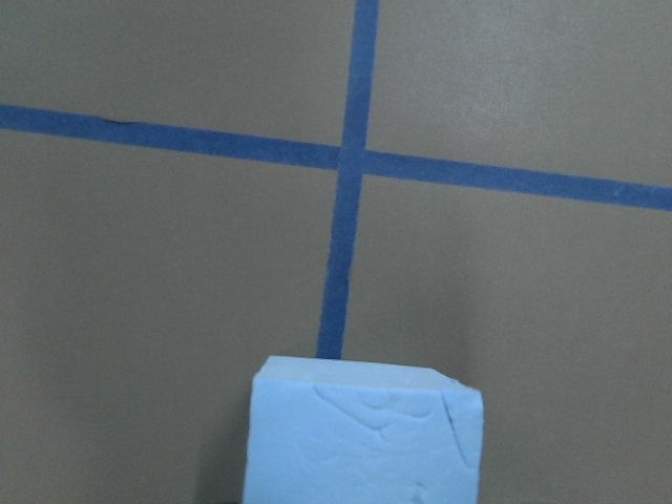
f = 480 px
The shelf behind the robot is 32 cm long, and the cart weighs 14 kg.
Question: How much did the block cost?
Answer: Can't tell from the photo

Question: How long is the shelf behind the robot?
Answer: The shelf behind the robot is 32 cm long.

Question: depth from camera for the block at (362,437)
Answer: 126 millimetres

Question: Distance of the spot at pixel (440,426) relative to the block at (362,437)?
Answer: 21 millimetres

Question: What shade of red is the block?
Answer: It's light blue, not red

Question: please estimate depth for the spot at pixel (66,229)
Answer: 184 millimetres

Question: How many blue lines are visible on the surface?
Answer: Two

